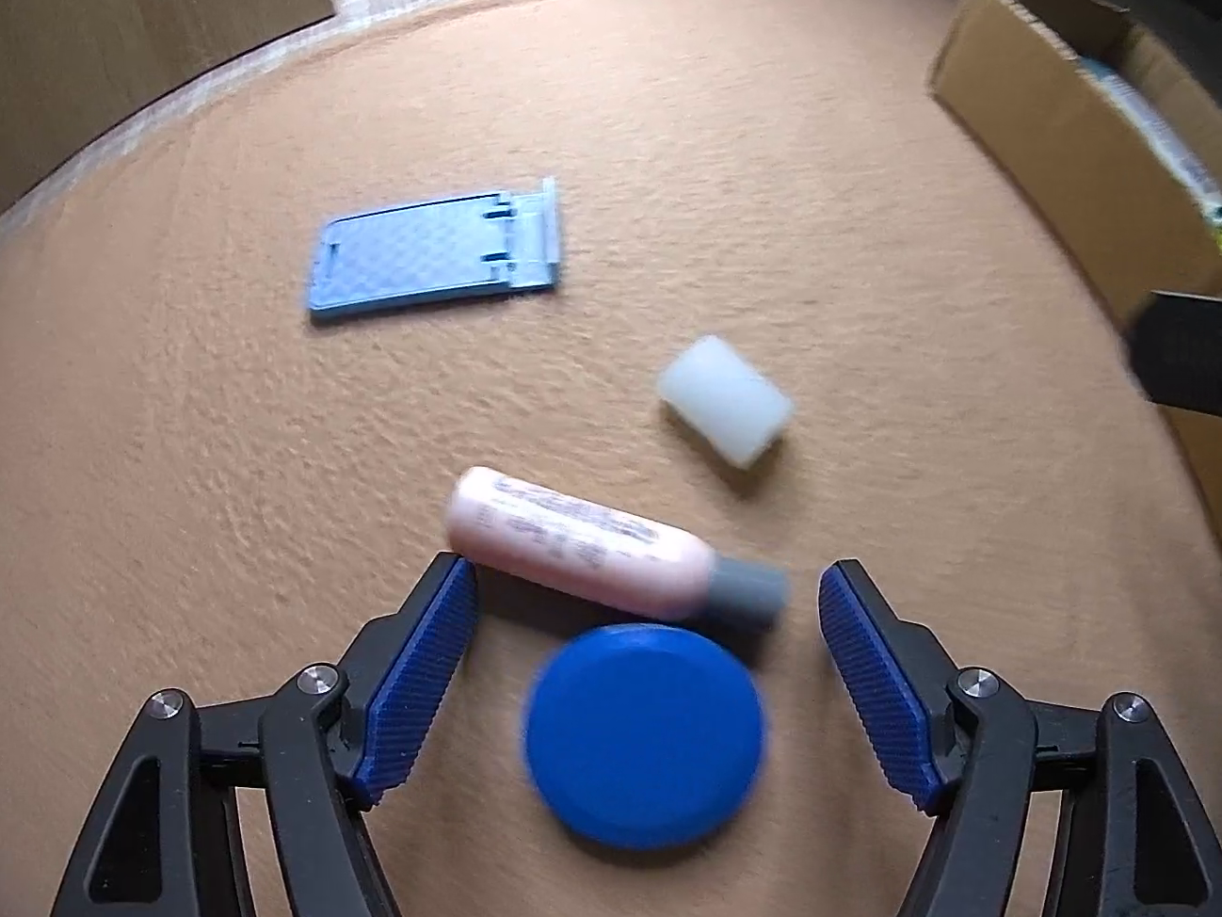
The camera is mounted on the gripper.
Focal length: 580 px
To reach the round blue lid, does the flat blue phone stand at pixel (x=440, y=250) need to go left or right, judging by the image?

right

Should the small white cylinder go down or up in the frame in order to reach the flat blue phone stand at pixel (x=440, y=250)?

up

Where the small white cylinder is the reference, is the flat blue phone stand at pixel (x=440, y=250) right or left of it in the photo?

left

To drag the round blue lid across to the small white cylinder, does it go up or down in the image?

up

